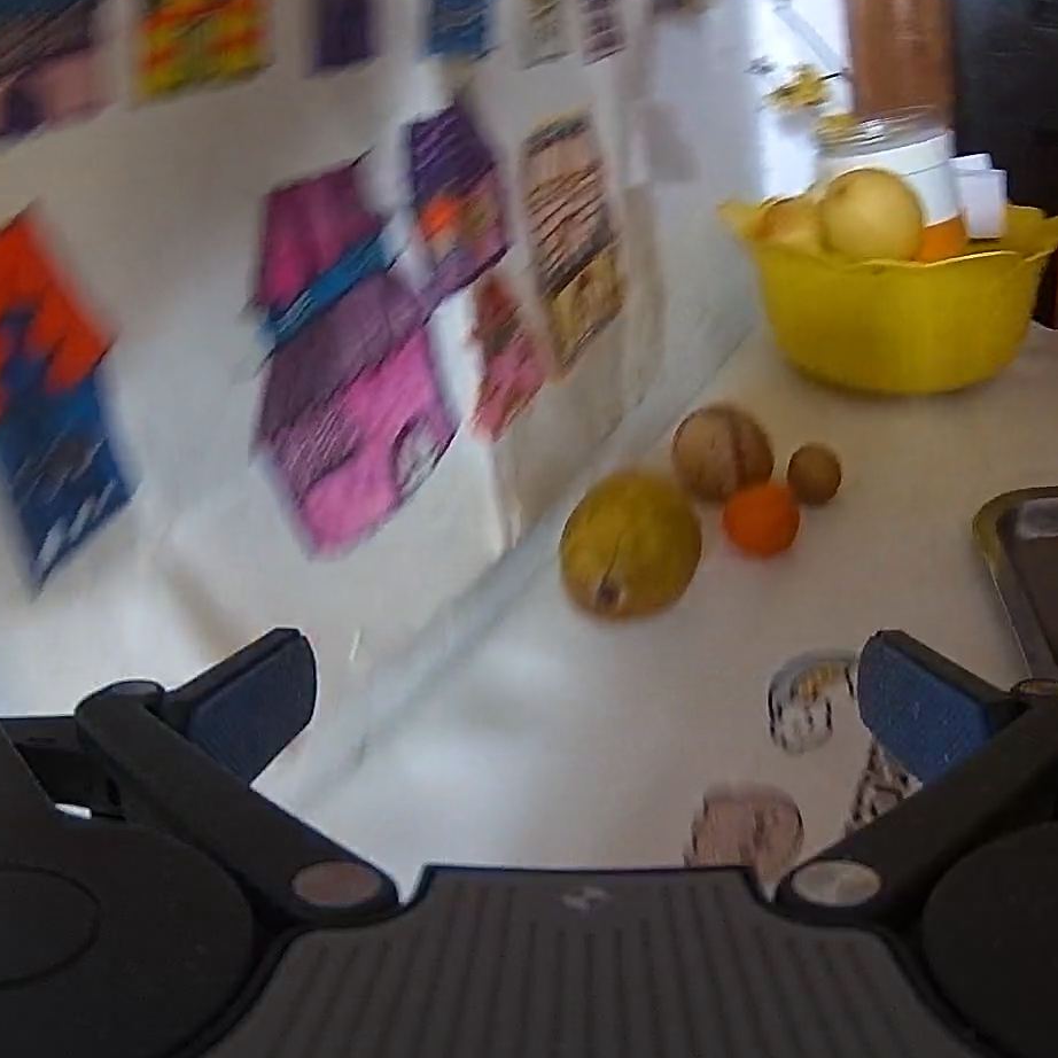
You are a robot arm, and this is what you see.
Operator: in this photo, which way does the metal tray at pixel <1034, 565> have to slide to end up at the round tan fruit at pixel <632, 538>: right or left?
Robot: left
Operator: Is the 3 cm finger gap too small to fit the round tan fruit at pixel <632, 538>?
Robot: Yes.
